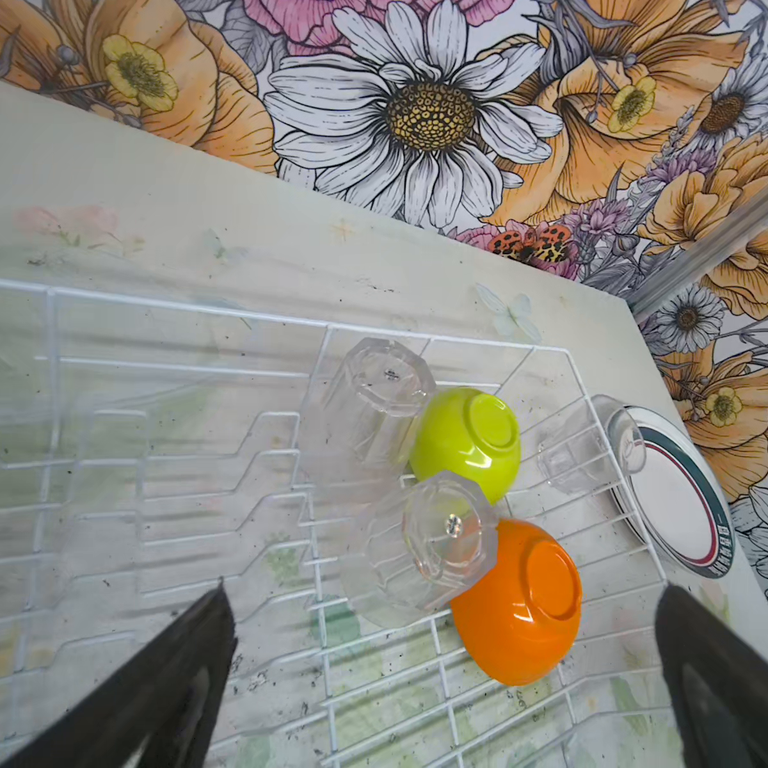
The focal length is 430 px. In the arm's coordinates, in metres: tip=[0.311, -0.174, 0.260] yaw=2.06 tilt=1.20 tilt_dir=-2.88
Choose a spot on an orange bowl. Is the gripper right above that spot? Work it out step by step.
Orange bowl: at (520, 612)
Going straight down, the gripper lands at: (233, 698)
Gap right in the picture ≈ 0.162 m
Gap up in the picture ≈ 0.044 m
Picture right, in the arm's axes = (cos(yaw), sin(yaw)) = (cos(2.06), sin(2.06)) = (-0.470, 0.883)
Picture up, in the arm's axes = (-sin(yaw), cos(yaw)) = (-0.883, -0.470)
Move = gap right · picture right + gap up · picture up = 0.162 · (-0.470, 0.883) + 0.044 · (-0.883, -0.470) = (-0.115, 0.122) m
New position = tip + move = (0.311, -0.174) + (-0.115, 0.122) = (0.196, -0.052) m
Distance to move = √((-0.115)² + 0.122²) = 0.168 m
Lined up (within 0.02 m)? 0.168 ≥ 0.02, so no
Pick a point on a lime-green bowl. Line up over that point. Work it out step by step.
Lime-green bowl: at (469, 425)
Going straight down, the gripper lands at: (233, 698)
Gap right in the picture ≈ 0.121 m
Gap up in the picture ≈ 0.170 m
Picture right, in the arm's axes = (cos(yaw), sin(yaw)) = (cos(2.06), sin(2.06)) = (-0.470, 0.883)
Picture up, in the arm's axes = (-sin(yaw), cos(yaw)) = (-0.883, -0.470)
Move = gap right · picture right + gap up · picture up = 0.121 · (-0.470, 0.883) + 0.170 · (-0.883, -0.470) = (-0.207, 0.027) m
New position = tip + move = (0.311, -0.174) + (-0.207, 0.027) = (0.104, -0.147) m
Distance to move = √((-0.207)² + 0.027²) = 0.209 m
Lined up already (within 0.02 m)? 0.209 ≥ 0.02, so no
